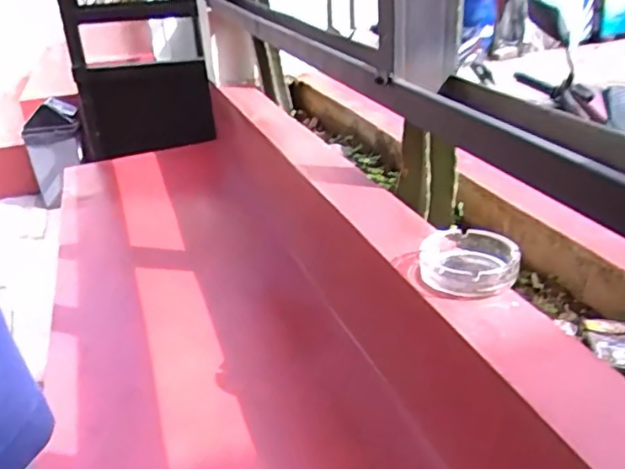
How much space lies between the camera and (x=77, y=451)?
2.494 feet

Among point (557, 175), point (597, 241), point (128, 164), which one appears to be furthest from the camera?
point (128, 164)

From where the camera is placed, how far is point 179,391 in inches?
33.00

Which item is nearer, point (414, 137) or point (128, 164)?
point (414, 137)

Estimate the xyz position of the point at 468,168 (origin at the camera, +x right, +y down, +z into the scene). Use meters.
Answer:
(0.233, -0.098, 0.873)

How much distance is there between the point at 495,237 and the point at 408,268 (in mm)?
103

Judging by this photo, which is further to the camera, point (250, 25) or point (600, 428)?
point (250, 25)

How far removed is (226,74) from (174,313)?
0.921 metres

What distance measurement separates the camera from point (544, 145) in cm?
39.9

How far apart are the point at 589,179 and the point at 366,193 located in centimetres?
55.5

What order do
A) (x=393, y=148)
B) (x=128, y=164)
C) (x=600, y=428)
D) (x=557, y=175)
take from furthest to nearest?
1. (x=128, y=164)
2. (x=393, y=148)
3. (x=600, y=428)
4. (x=557, y=175)

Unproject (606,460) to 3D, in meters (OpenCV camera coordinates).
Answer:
(0.212, 0.164, 0.424)

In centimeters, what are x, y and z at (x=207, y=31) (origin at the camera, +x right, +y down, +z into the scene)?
(-29.7, -57.5, 166.3)

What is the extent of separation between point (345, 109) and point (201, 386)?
79.7cm

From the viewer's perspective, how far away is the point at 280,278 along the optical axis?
3.711 ft

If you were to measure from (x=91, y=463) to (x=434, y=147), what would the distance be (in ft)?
2.111

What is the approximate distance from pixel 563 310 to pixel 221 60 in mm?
1298

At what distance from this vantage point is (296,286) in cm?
110.4

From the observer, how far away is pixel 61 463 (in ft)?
2.438

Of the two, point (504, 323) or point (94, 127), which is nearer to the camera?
point (504, 323)

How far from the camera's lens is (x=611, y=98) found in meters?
1.396

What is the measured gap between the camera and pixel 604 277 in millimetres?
668

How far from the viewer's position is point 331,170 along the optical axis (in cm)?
100.0
